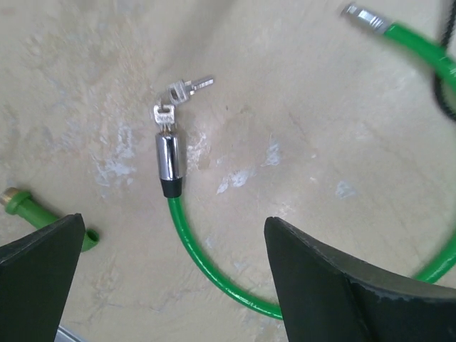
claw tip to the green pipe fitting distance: 9.0 inches.
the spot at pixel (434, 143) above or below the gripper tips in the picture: Above.
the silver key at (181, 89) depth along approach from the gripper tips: 5.8 inches.
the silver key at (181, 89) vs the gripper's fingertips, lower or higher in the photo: Higher.
